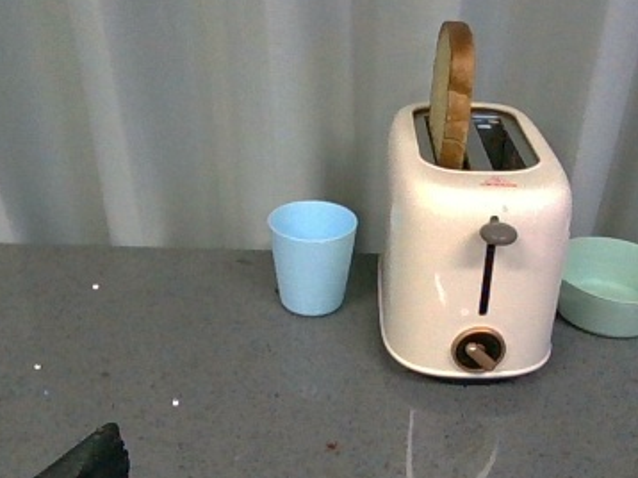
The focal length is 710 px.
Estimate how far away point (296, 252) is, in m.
0.597
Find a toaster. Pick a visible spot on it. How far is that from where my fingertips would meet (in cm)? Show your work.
Where the fingertips would meet: pixel (415, 451), depth ≈ 10.2 cm
Toaster: pixel (471, 264), depth ≈ 49.1 cm
Ahead = object depth - fingertip depth = 49.1 - 10.2 = 38.9 cm
Right of the fingertips ≈ 7.2 cm
Down from the fingertips ≈ -4.6 cm
Distance = sqrt(ahead^2 + right^2 + down^2) = sqrt(38.9^2 + 7.2^2 + (-4.6)^2) = 39.8 cm
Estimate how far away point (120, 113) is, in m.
0.653
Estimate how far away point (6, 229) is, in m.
0.730
